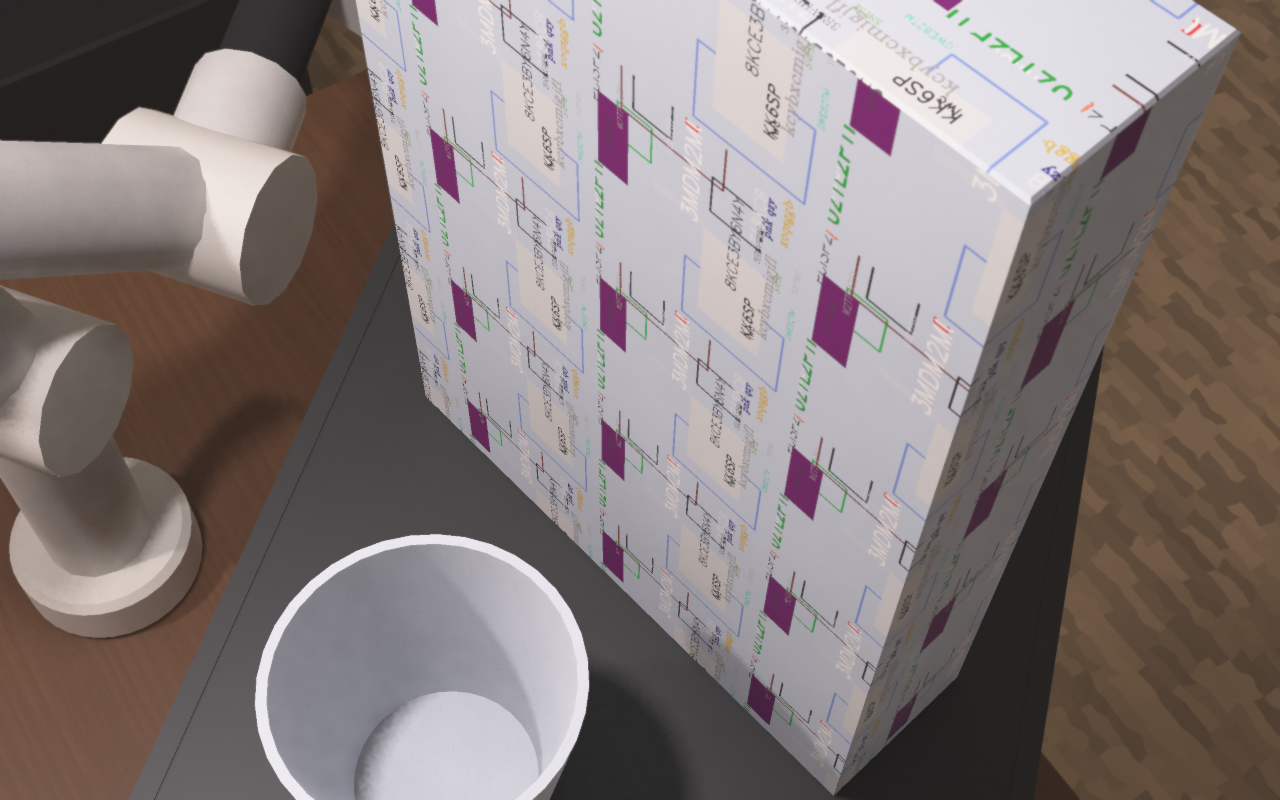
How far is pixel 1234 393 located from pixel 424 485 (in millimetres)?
1521

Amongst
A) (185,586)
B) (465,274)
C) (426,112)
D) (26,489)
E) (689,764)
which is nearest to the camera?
(426,112)

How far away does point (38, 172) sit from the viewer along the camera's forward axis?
2.078 feet

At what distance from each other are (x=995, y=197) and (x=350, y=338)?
1.200 ft

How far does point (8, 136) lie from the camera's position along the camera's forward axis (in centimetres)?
153.5

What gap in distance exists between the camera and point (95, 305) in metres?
0.975

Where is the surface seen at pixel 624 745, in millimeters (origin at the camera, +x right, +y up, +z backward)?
(-5, -109, -521)

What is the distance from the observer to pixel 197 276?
0.727 meters

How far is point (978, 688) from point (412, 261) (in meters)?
0.226

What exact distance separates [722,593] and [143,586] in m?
0.452

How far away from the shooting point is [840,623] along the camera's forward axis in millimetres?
430

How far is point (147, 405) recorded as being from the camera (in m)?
0.938

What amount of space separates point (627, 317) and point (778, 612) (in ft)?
0.323

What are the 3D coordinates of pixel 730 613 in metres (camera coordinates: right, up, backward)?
(0.027, -0.063, -0.487)

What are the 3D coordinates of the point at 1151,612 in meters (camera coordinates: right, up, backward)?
(0.538, -0.223, -1.742)

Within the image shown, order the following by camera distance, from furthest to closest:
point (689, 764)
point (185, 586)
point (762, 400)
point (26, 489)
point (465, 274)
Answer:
point (185, 586) > point (26, 489) > point (689, 764) > point (465, 274) > point (762, 400)

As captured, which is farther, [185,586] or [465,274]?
[185,586]

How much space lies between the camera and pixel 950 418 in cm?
32.9

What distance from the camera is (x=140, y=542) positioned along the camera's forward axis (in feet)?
2.772

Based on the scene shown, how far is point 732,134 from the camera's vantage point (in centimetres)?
32.8

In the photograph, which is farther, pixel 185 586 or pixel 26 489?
pixel 185 586

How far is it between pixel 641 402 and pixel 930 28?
174 mm
